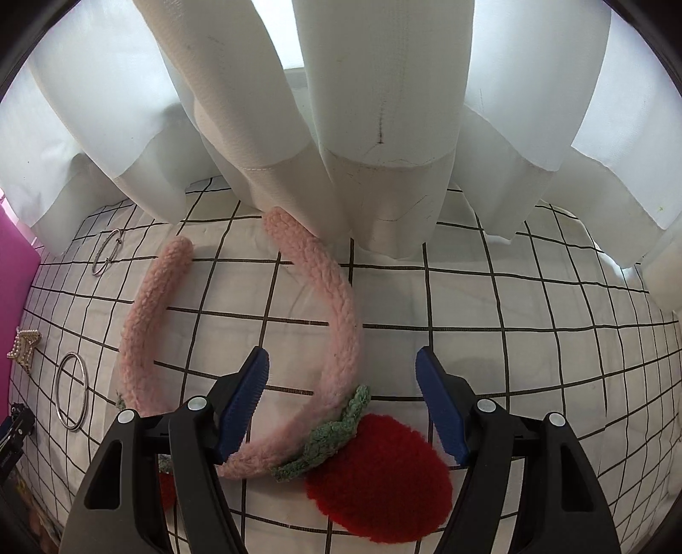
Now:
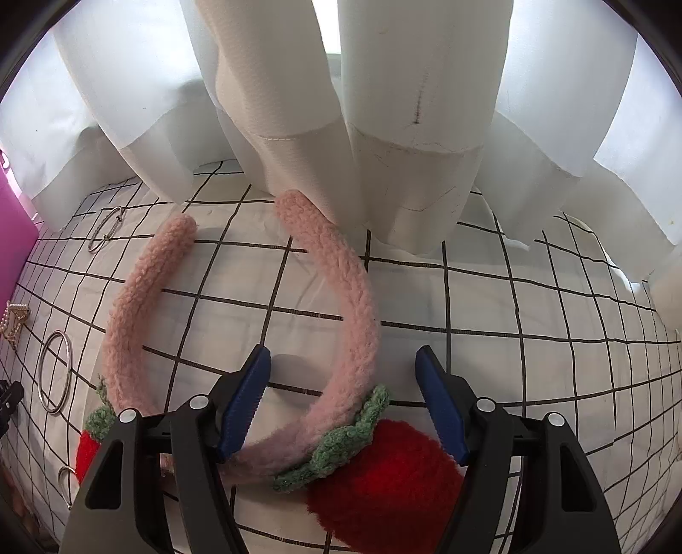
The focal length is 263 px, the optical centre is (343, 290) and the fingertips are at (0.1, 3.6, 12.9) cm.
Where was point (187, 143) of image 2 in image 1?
[176, 164]
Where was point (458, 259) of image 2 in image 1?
[439, 259]
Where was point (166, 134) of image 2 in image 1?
[155, 159]
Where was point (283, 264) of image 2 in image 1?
[275, 276]
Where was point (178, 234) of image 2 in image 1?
[177, 256]
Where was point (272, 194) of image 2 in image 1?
[260, 209]
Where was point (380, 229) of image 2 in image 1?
[361, 237]
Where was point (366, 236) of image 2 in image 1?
[350, 244]
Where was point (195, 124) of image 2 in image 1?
[182, 144]
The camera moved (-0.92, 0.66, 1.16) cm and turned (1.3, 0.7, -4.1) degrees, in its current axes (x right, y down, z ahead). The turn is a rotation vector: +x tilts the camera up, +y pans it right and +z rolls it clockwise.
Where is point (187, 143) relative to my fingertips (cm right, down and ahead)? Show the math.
Match in image 1: (176, 164)
Lens distortion: too large to triangulate
Depth by eye ≈ 17.6 cm
Right of the camera ≈ -13.9 cm
Down from the camera ≈ -13.1 cm
From the fingertips = (right, down, depth) − fingertips = (-13.9, -13.1, 17.6) − (0.1, 3.6, 12.9) = (-14.0, -16.7, 4.7) cm
Between the fingers? no
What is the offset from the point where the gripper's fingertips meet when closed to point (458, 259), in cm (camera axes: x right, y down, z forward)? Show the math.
Match in image 1: (439, 259)
Lens distortion: too large to triangulate
Depth by eye ≈ 14.2 cm
Right of the camera ≈ 6.7 cm
Down from the camera ≈ -1.8 cm
From the fingertips = (right, down, depth) − fingertips = (6.7, -1.8, 14.2) − (0.1, 3.6, 12.9) = (6.6, -5.4, 1.3) cm
Between the fingers? no
